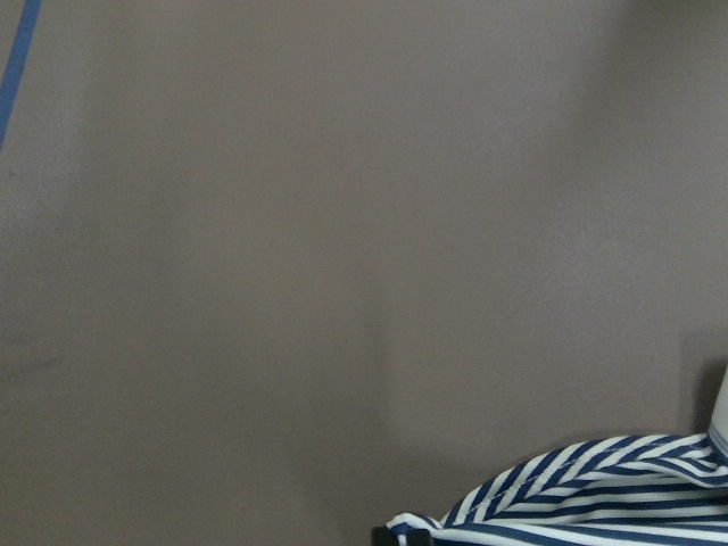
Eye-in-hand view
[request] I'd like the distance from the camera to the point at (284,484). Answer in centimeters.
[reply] That's 21 centimeters.
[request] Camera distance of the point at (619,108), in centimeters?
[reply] Estimated at 27 centimeters.
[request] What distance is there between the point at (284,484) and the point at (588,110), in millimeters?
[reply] Close to 227 millimeters.
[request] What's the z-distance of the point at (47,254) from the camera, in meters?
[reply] Depth: 0.24 meters.
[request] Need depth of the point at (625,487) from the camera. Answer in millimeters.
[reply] Roughly 202 millimeters.
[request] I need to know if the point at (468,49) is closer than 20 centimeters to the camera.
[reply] No.
